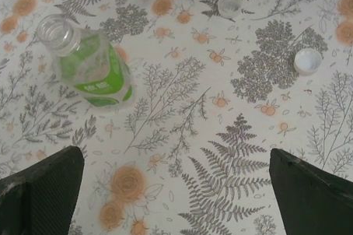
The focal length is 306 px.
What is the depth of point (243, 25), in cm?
40.8
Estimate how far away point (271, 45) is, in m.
0.392
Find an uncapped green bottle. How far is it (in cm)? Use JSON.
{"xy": [85, 65], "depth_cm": 29.9}
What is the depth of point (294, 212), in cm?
12.0
